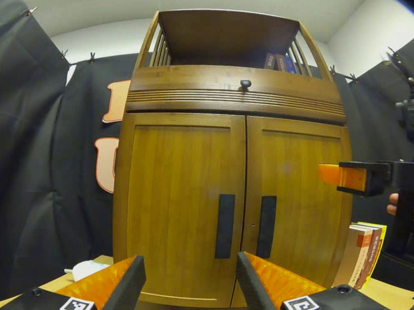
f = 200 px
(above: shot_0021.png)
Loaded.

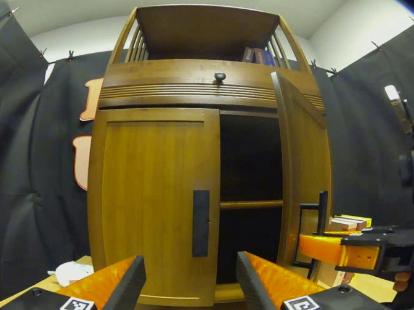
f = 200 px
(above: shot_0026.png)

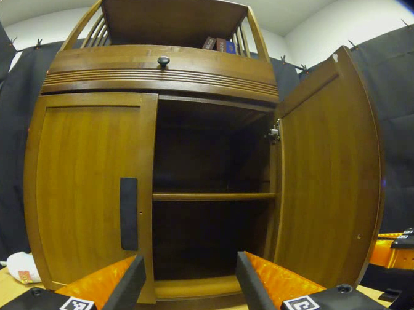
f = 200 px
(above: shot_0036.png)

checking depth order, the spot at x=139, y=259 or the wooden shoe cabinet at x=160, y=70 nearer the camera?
The spot at x=139, y=259
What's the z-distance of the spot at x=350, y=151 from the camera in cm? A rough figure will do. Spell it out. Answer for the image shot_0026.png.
One hundred three centimetres
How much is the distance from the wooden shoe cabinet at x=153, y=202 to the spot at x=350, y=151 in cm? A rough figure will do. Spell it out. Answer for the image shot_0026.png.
One hundred twenty-four centimetres
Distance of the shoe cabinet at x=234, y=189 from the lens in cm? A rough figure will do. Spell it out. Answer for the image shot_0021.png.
Forty-one centimetres
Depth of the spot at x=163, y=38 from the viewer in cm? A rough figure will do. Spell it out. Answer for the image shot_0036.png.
Seventy-eight centimetres
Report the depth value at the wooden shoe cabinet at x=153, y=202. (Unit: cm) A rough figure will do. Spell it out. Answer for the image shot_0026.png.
Thirty-nine centimetres
